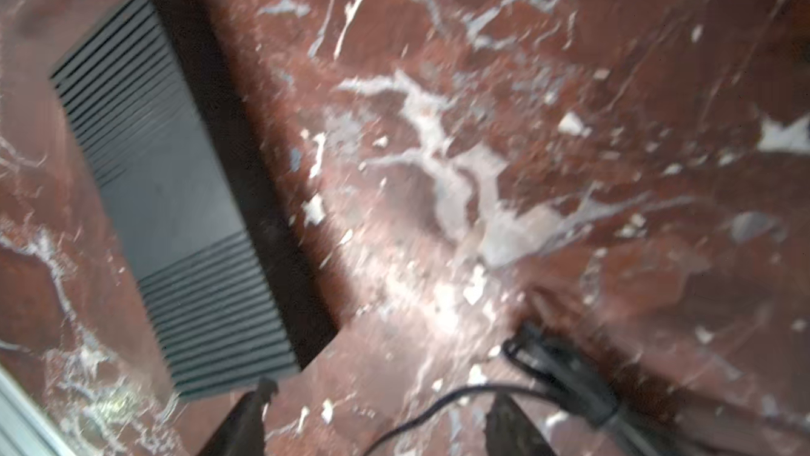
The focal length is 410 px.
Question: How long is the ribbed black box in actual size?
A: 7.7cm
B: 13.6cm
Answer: B

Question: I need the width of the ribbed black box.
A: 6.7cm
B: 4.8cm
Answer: A

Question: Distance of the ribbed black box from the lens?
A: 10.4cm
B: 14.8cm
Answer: B

